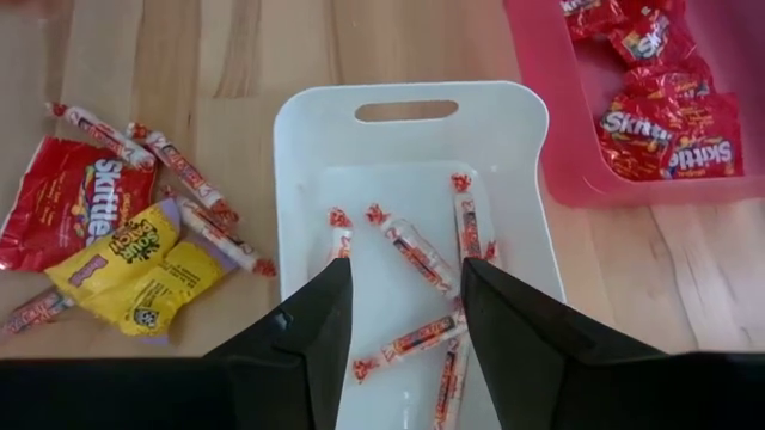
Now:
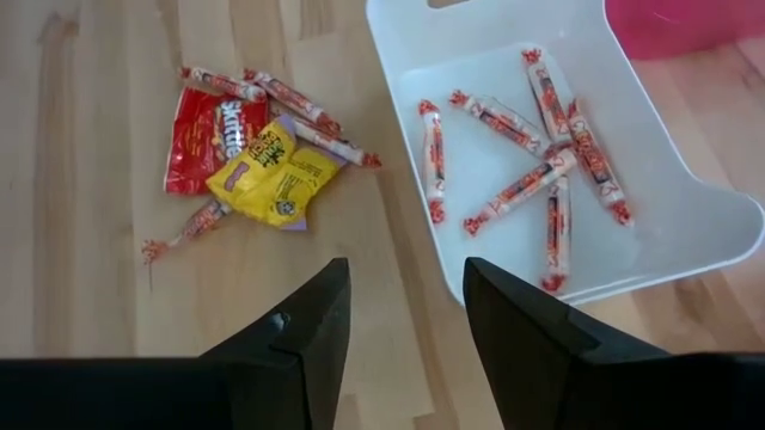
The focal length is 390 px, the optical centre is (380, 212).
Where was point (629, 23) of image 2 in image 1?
[561, 172]
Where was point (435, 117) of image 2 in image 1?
[345, 235]
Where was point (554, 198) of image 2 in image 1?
[452, 354]
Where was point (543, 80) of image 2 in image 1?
[467, 214]
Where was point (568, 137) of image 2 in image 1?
hidden
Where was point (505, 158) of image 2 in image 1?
[412, 295]
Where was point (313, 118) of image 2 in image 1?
[207, 204]
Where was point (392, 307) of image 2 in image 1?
out of view
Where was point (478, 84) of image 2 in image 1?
[401, 200]
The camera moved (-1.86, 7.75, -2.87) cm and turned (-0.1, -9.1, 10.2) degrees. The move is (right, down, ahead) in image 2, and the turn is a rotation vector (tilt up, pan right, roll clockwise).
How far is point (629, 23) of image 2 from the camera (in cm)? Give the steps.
Match in image 1: (561, 172)
Lens distortion: small
With the camera's turn undone = (561, 172) rotated by (0.1, 9.1, -10.2) degrees = (631, 127)
Parallax in y = 127 − 23 = 104 px
Pixels from centre = 127 − 212 = -85 px
Depth = (focal length × move down − pixels from centre × move ahead) ÷ parallax = (390 × 7.75 − (-85) × (-2.87)) ÷ 104 = (3022.5 − 243.95) ÷ 104 = 2778.55 ÷ 104 = 26.7 cm
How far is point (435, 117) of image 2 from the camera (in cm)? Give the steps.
Match in image 1: (345, 235)
Lens distortion: small
With the camera's turn undone = (345, 235) rotated by (0.1, 9.1, -10.2) degrees = (411, 235)
Parallax in y = 235 − 117 = 118 px
Pixels from centre = 235 − 212 = 23 px
Depth = (focal length × move down − pixels from centre × move ahead) ÷ parallax = (390 × 7.75 − 23 × (-2.87)) ÷ 118 = (3022.5 − (-66.01)) ÷ 118 = 3088.51 ÷ 118 = 26.2 cm
